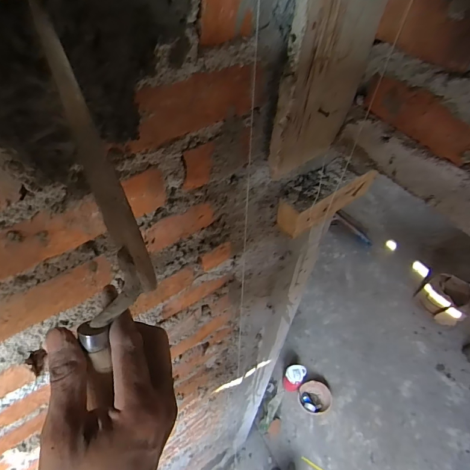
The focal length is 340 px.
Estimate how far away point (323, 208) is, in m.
0.53
